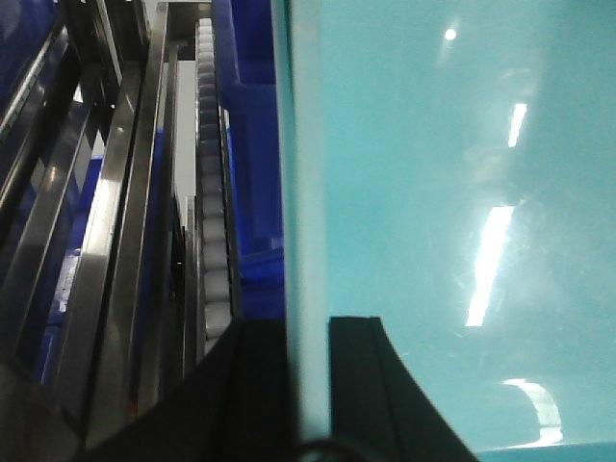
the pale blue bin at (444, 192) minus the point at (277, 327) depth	11.0 centimetres.
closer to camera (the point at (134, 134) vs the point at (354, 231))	The point at (354, 231).
